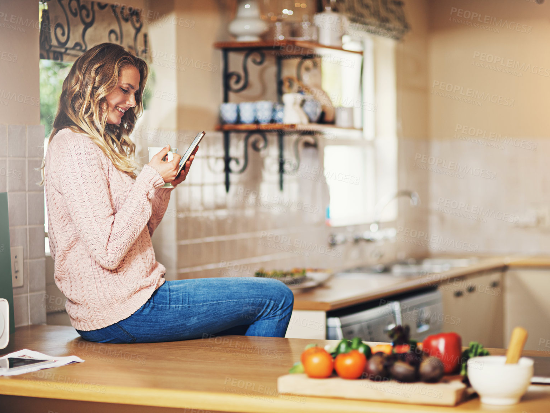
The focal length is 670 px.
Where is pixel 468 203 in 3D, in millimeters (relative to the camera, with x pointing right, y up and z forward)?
(1281, 19, 4438)

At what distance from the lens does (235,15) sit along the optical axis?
3054 mm

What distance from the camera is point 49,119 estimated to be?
2.36 metres

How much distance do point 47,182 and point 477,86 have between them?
3314 millimetres

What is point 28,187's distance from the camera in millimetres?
2210

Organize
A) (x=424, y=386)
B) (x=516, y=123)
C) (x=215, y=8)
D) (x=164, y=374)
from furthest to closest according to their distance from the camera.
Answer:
(x=516, y=123) → (x=215, y=8) → (x=164, y=374) → (x=424, y=386)

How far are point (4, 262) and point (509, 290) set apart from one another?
9.56 ft

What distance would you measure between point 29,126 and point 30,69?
187 millimetres

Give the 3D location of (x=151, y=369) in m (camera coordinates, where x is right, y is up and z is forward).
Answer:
(-0.29, -0.39, 1.59)

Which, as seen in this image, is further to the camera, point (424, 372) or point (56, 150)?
point (56, 150)

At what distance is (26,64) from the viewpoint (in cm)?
220

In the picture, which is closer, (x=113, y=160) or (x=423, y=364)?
(x=423, y=364)

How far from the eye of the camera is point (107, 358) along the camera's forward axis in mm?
1724

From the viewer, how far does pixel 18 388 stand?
1510mm

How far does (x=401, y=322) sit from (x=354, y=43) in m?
1.79

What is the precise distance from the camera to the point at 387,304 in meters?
2.93

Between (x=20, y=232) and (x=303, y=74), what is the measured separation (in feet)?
5.72

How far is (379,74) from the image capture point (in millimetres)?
4153

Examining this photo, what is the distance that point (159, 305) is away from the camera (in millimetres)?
1797

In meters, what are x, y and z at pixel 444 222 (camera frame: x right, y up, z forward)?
(1.14, -0.11, 4.52)

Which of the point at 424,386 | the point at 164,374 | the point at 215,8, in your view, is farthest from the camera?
the point at 215,8

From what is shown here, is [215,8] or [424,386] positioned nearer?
[424,386]

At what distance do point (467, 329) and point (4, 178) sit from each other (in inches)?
101
